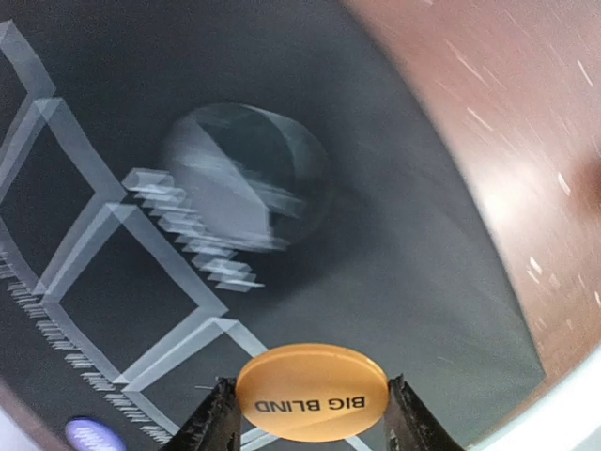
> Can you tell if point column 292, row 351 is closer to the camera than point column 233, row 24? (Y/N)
Y
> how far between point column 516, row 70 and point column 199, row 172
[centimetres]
around 16.7cm
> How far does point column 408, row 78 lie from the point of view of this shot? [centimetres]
around 12.8cm
